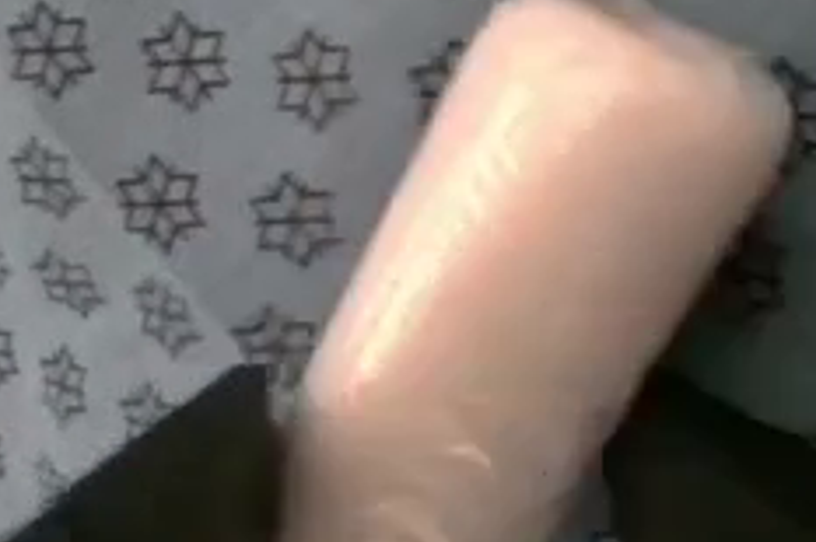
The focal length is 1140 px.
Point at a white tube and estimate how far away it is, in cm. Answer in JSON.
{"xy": [506, 337], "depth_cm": 8.4}
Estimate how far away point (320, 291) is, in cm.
11.0
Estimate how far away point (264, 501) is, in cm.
9.4
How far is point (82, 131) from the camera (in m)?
0.126
